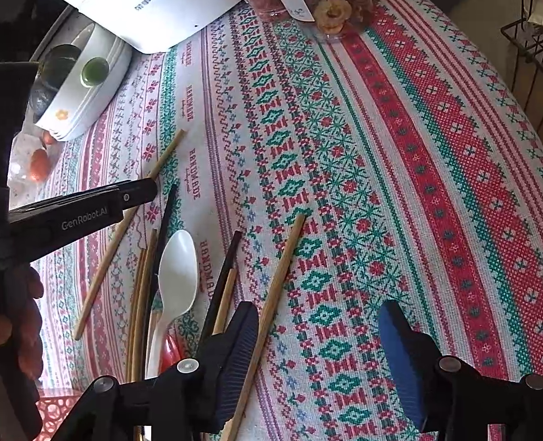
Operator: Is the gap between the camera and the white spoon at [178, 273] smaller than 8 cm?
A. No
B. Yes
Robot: A
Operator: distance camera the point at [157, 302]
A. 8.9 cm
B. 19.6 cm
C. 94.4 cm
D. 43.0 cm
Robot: B
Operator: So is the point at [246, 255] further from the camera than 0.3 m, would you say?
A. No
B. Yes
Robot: A
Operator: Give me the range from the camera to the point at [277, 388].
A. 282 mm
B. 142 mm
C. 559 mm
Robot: B
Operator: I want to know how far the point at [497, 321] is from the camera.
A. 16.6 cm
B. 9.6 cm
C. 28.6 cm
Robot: B
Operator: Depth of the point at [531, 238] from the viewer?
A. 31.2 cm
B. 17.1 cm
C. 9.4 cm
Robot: C
